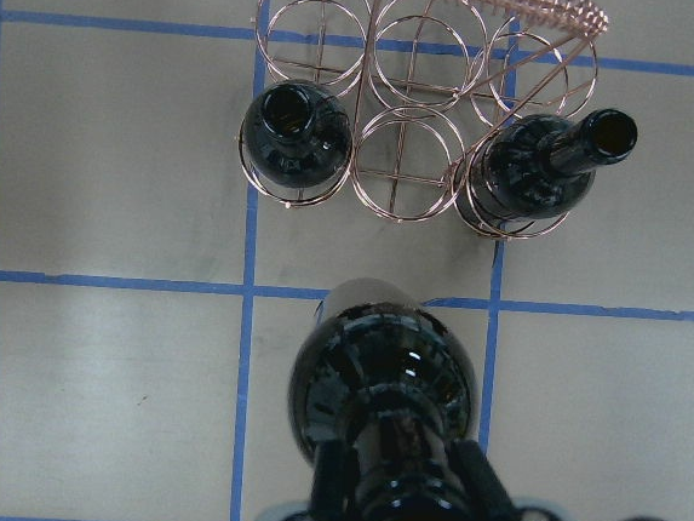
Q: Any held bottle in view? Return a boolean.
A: True
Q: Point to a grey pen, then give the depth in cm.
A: I can't tell, because I don't see any grey pen.
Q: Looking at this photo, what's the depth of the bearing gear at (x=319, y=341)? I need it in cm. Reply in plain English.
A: I can't tell, because I don't see any bearing gear.
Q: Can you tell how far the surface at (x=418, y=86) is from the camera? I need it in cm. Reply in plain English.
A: The camera is 52.3 cm from the surface at (x=418, y=86).
